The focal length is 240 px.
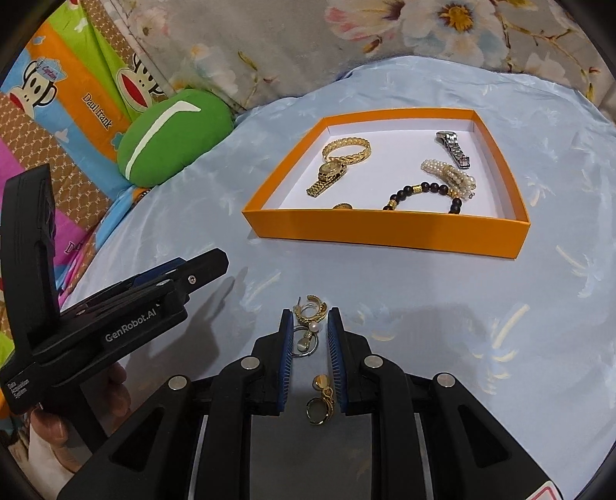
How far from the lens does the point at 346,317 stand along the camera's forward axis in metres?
0.134

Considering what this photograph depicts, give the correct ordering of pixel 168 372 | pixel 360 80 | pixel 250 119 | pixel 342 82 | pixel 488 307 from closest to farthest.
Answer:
pixel 488 307 < pixel 168 372 < pixel 360 80 < pixel 342 82 < pixel 250 119

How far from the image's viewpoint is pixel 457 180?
0.158m

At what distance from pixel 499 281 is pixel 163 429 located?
0.559 ft

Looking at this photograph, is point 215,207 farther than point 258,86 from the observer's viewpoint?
No

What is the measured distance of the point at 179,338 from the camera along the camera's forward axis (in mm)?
164

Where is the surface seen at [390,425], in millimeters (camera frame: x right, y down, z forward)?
(22, 45, 50)

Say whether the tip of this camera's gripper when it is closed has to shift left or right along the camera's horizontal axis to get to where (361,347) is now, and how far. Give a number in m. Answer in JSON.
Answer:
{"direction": "right", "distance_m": 0.020}

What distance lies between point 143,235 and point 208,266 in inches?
11.49

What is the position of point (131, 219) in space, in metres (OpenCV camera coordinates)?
(-0.407, -0.090, 0.430)

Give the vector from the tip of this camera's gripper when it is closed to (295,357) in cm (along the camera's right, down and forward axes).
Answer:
(-0.9, 2.0, -0.2)

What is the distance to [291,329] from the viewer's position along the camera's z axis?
110 mm

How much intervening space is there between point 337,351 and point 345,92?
0.471 m

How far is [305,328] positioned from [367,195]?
0.125 metres

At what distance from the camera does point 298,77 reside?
0.441m

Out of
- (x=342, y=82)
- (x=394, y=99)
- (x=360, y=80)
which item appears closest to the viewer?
(x=394, y=99)

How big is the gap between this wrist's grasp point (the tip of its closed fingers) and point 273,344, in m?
0.040

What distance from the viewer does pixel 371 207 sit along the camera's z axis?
0.616 ft

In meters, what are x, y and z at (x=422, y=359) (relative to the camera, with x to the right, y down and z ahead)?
(0.057, 0.051, 0.102)

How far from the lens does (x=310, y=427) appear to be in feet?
0.321

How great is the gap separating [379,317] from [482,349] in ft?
0.203

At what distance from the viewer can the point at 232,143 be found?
1.453 ft

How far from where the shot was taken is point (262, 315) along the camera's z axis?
0.154 m

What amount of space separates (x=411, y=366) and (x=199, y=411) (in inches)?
3.82

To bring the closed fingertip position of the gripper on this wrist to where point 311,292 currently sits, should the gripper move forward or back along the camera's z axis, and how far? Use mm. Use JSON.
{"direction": "forward", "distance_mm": 24}

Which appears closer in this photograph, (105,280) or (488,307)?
(488,307)

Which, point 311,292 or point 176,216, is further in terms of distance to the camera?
point 176,216
